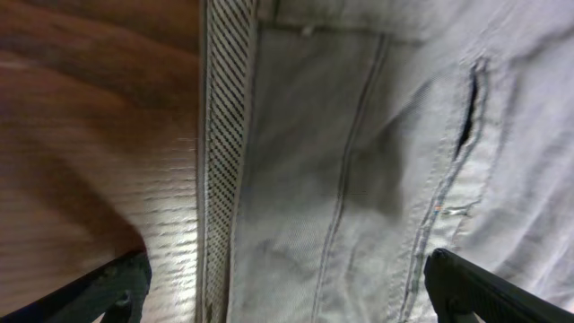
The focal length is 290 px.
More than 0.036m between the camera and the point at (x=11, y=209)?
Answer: Yes.
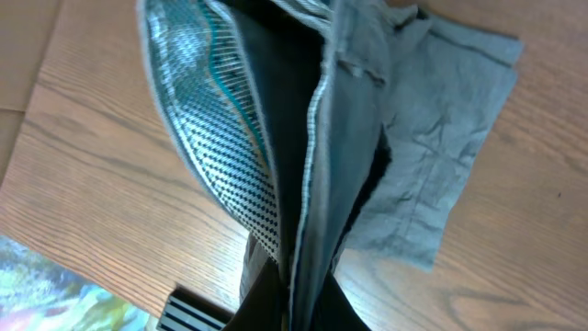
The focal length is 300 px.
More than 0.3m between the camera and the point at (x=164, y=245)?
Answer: Yes.
